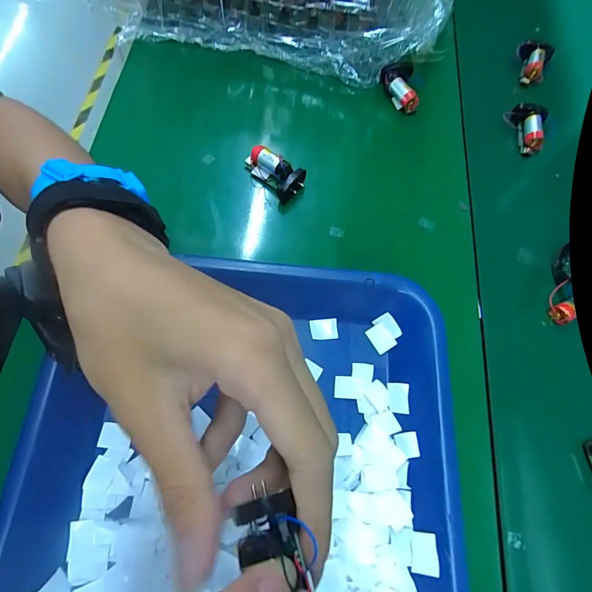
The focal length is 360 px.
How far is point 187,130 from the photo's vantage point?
1.566 feet

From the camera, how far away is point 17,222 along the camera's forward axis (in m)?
0.332

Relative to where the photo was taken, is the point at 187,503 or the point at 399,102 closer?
the point at 187,503

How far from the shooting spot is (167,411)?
4.93 inches

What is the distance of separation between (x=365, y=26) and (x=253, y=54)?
113mm

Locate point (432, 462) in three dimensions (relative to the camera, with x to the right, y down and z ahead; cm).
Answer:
(8.4, 10.2, 22.1)

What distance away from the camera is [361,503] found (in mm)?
224

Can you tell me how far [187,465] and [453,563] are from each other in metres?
0.167

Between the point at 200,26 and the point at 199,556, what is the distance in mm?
434

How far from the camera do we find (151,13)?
367 millimetres

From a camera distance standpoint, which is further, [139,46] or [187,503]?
[139,46]

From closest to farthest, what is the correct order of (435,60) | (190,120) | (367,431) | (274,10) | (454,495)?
(454,495)
(367,431)
(274,10)
(435,60)
(190,120)

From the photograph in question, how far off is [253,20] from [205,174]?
0.216m

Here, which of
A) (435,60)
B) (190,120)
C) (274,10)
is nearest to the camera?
(274,10)

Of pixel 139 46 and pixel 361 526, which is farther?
pixel 139 46

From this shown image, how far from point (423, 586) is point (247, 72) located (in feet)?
1.496

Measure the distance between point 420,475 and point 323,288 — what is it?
0.136 metres

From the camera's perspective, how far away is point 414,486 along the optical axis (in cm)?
22.4

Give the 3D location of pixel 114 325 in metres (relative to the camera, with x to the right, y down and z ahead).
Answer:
(-0.064, 0.010, 0.127)

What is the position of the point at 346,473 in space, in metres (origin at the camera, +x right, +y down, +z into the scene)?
(0.033, 0.115, 0.234)

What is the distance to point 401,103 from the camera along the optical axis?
1.168ft

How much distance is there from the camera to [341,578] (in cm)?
20.9

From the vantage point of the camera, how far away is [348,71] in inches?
14.23
